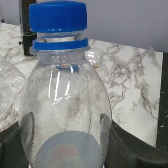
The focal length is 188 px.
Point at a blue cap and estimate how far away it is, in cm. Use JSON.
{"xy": [58, 16], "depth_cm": 8.4}
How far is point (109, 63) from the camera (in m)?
0.61
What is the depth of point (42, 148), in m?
0.10
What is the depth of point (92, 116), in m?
0.10
